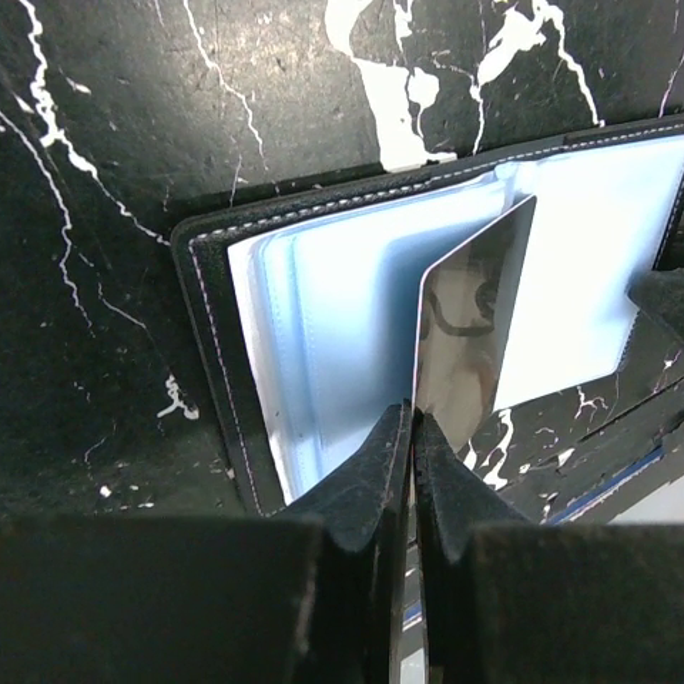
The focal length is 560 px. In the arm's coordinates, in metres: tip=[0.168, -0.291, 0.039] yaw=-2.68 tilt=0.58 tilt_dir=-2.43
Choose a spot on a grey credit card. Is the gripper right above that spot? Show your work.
Grey credit card: pixel (473, 321)
Spot straight below the gripper: (387, 385)
Gap right in the image ~ 0.023 m
Gap up in the image ~ 0.017 m
Image right, in the arm's axes = (cos(yaw), sin(yaw)) = (cos(-2.68), sin(-2.68)) = (-0.895, -0.445)
Image up, in the arm's axes = (-sin(yaw), cos(yaw)) = (0.445, -0.895)
Move = gap right * image right + gap up * image up = 0.023 * (-0.895, -0.445) + 0.017 * (0.445, -0.895) = (-0.013, -0.025) m
Goal = tip + move = (0.168, -0.291) + (-0.013, -0.025) = (0.155, -0.316) m
Distance to move = sqrt((-0.013)**2 + (-0.025)**2) = 0.028 m
Lined up (within 0.02 m)? 0.028 >= 0.02, so no
